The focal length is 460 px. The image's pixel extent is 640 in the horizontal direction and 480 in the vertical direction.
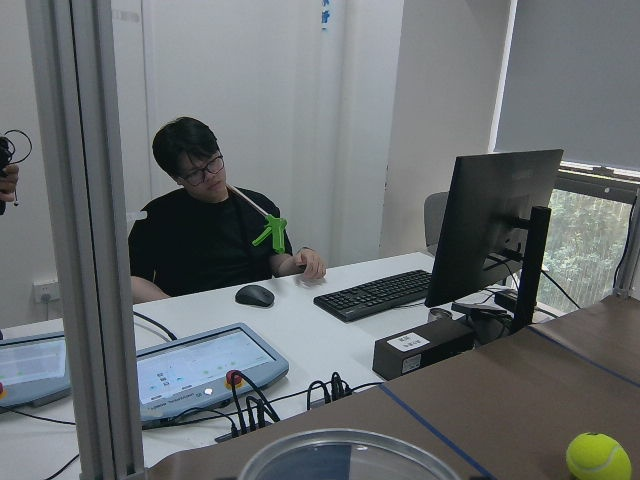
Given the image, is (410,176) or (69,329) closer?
(69,329)

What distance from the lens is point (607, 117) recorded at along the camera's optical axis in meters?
2.277

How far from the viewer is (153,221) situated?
4.867 feet

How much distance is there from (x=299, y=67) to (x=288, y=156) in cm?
49.9

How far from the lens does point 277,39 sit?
8.215 feet

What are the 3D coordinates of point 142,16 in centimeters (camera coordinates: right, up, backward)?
(-81.7, 103.9, -213.2)

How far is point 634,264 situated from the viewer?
1.123m

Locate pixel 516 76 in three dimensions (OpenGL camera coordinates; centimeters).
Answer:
(109.6, 92.4, -258.6)

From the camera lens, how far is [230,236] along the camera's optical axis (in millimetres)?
1491

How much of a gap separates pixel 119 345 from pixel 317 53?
2.358 metres

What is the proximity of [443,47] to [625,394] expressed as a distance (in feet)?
6.524

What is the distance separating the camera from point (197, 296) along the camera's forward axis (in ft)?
4.136

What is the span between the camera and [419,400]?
0.713 m

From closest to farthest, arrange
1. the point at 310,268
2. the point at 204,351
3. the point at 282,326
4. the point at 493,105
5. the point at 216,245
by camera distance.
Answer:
the point at 204,351 → the point at 282,326 → the point at 310,268 → the point at 216,245 → the point at 493,105

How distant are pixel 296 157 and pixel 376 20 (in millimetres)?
871

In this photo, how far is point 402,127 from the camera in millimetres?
2297

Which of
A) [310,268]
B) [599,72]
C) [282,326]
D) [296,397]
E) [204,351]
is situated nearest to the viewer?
[296,397]

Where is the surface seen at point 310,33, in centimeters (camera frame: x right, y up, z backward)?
(-5.2, 114.6, -255.0)

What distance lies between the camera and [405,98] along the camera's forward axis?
226.2 cm

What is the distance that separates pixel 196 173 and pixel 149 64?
1.131 metres

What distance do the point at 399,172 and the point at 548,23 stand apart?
1.120 m

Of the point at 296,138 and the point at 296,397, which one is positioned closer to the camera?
the point at 296,397

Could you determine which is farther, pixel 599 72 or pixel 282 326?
pixel 599 72
